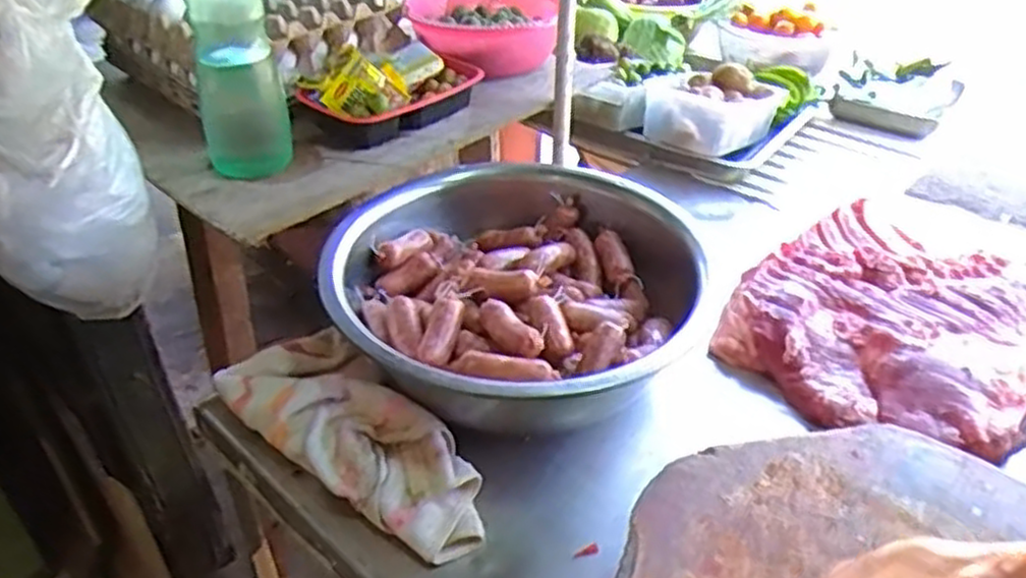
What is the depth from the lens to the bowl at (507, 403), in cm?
80.8
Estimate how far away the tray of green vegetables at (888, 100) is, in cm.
136.1
